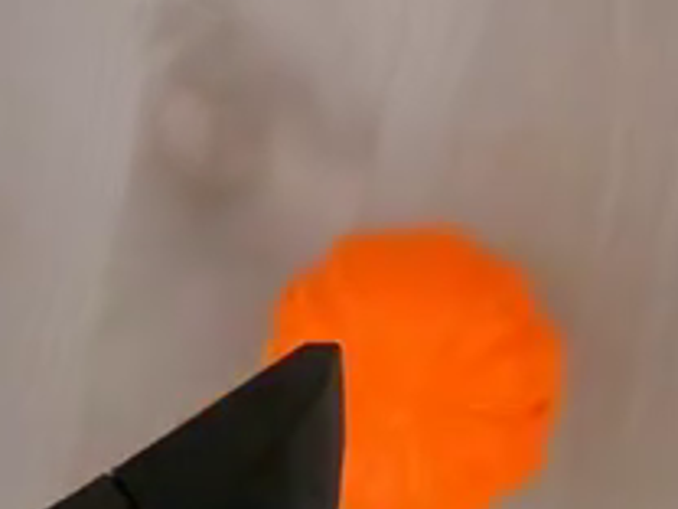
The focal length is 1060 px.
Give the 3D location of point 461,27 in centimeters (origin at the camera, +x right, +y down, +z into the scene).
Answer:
(2.4, -4.4, 20.1)

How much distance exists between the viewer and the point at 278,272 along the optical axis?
0.21m

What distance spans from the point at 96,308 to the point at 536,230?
87mm

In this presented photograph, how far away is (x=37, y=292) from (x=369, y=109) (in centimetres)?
7.4

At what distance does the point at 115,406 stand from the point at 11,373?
0.070ft

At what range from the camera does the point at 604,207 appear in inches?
7.87

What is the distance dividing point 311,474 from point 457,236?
0.11m

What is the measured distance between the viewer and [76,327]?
0.697 ft

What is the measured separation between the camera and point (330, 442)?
0.10 metres

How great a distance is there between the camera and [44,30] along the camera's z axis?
0.688 ft

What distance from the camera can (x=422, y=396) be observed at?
0.563 ft

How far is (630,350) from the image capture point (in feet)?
0.66

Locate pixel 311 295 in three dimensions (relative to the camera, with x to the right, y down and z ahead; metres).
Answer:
(-0.004, 0.007, 0.181)

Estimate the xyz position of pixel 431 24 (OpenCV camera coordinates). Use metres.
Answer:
(0.018, -0.044, 0.201)

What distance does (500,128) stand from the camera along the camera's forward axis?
7.92 inches

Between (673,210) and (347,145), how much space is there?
64 mm

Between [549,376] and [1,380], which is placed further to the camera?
[1,380]

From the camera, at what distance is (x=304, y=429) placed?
0.09 m

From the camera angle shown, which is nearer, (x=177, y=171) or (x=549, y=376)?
(x=549, y=376)

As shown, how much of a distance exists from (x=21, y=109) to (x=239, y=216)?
0.156 feet
